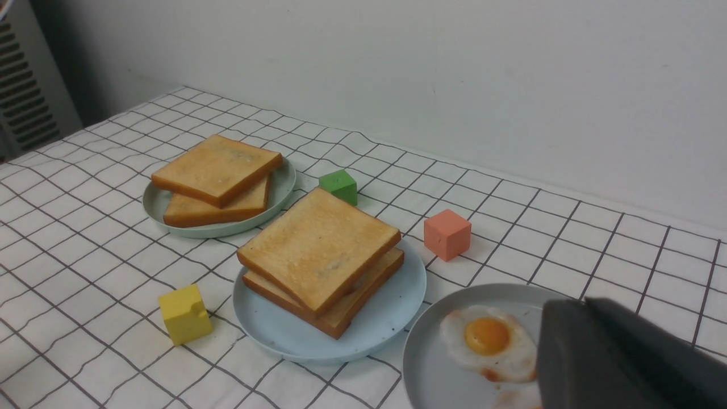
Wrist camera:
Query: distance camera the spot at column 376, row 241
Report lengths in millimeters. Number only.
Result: 490
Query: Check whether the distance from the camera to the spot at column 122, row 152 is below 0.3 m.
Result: nope
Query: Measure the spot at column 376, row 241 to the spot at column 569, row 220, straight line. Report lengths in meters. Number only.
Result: 0.242
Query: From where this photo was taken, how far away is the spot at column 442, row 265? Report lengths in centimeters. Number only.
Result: 53.9
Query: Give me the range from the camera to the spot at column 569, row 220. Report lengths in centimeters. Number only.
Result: 58.9
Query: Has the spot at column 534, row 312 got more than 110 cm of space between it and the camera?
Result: nope
